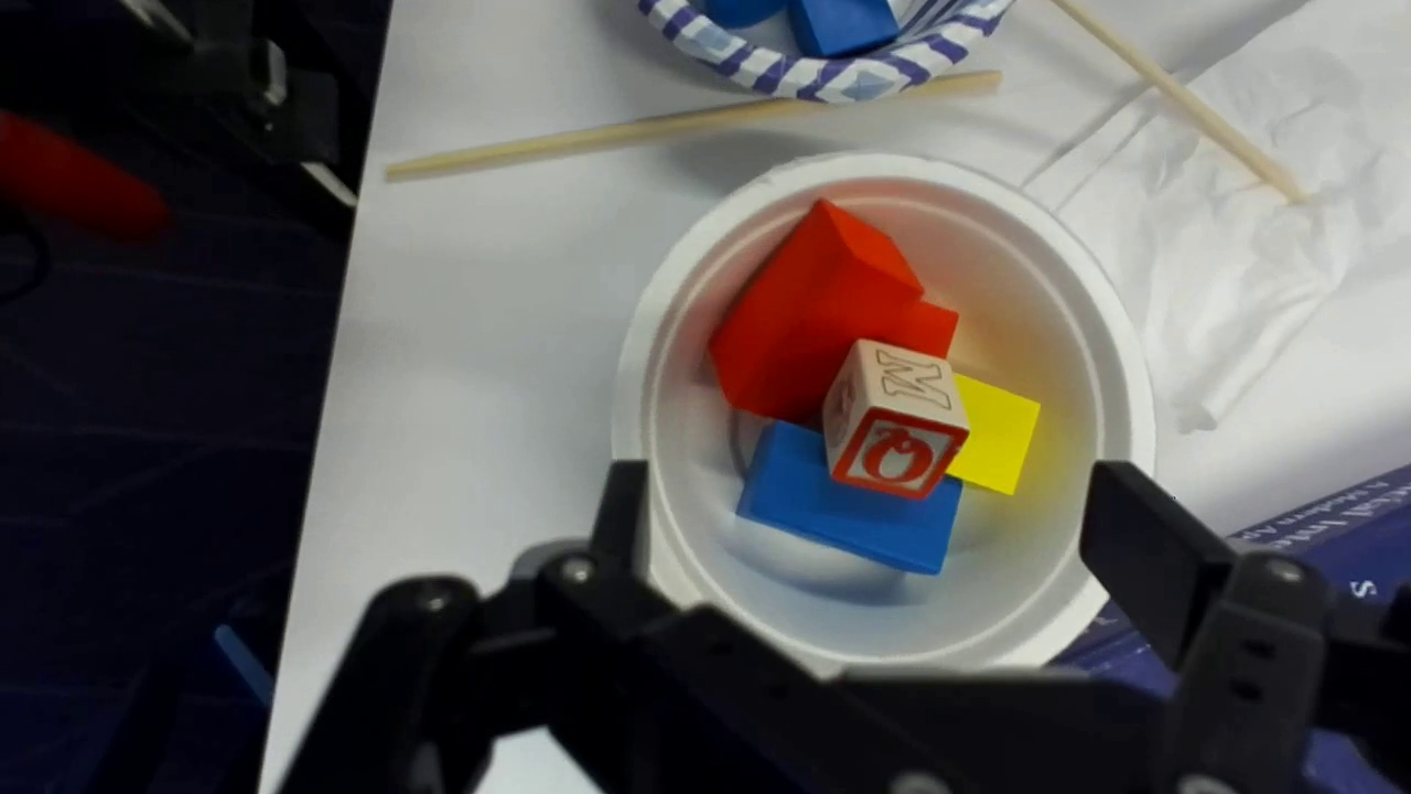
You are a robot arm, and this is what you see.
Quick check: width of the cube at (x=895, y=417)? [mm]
44

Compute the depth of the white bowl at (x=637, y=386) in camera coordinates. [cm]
21.4

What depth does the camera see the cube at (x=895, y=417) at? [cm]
21.4

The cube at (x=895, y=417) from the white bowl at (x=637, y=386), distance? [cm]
6.9

